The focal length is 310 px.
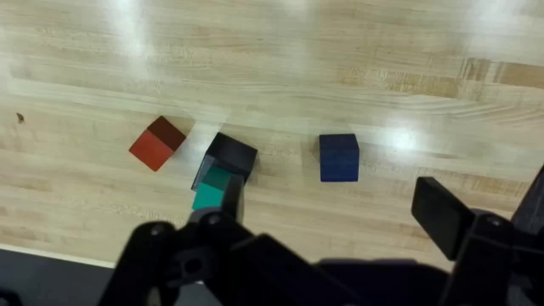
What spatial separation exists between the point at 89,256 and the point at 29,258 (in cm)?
22.4

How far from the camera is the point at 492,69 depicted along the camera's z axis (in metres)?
0.383

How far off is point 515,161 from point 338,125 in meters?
0.251

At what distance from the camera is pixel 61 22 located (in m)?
0.420

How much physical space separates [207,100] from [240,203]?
33.2 centimetres

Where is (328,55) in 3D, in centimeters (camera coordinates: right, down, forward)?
(7.1, -12.6, 39.9)

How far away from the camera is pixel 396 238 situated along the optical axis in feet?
1.701

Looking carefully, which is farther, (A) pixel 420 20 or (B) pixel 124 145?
(B) pixel 124 145

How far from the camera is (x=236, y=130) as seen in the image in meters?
0.463

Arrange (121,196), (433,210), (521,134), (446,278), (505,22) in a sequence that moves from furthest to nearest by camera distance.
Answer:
(121,196), (521,134), (505,22), (433,210), (446,278)

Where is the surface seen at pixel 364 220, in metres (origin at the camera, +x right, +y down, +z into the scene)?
(0.150, 0.110, 0.509)

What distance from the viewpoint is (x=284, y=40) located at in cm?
39.6

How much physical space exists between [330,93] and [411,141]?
0.445 feet

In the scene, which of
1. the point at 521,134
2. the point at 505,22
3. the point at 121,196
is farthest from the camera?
the point at 121,196

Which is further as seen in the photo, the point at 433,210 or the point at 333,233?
the point at 333,233

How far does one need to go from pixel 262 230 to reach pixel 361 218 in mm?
169

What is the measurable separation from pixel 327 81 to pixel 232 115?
0.467ft

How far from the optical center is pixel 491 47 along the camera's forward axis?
37.1 cm

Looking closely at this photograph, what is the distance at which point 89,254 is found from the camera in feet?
2.093

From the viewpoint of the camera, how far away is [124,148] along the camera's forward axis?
505 mm

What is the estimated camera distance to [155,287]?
0.274 feet

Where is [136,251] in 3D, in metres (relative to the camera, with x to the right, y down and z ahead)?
(-0.041, 0.030, 0.094)
